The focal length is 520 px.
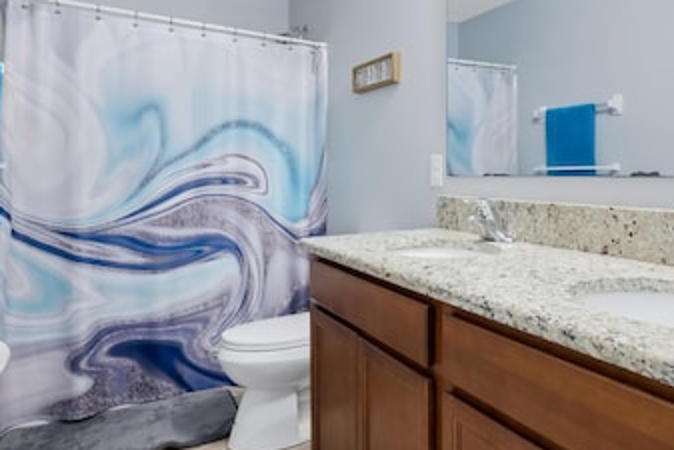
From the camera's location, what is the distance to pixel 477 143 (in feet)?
5.51

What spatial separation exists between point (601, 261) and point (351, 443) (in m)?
0.81

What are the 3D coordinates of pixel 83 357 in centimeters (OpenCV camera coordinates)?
(-100, 52, 248)

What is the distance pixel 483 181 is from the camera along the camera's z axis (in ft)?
5.56

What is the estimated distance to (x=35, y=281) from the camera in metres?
2.40

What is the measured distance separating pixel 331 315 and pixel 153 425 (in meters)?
1.20

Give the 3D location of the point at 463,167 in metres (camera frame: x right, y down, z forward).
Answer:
(0.44, -0.20, 1.76)

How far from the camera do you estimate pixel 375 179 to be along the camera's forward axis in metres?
2.35

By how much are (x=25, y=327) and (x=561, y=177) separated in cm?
214

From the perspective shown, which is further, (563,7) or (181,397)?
(181,397)

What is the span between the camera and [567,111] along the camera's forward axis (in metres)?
1.32

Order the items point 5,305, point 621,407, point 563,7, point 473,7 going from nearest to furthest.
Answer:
point 621,407, point 563,7, point 473,7, point 5,305

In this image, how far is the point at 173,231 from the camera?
2549 millimetres

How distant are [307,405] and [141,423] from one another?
0.65 m

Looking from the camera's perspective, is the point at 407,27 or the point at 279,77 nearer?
the point at 407,27

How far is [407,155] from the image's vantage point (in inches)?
81.6

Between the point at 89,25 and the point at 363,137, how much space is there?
121cm

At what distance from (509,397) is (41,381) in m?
2.15

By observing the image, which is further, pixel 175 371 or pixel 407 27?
pixel 175 371

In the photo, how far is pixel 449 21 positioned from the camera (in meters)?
1.73

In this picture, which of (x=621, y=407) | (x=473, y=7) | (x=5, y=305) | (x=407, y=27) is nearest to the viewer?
(x=621, y=407)

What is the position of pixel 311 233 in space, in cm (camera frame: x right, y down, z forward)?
(-10, 3, 277)

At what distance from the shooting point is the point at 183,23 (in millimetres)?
2453
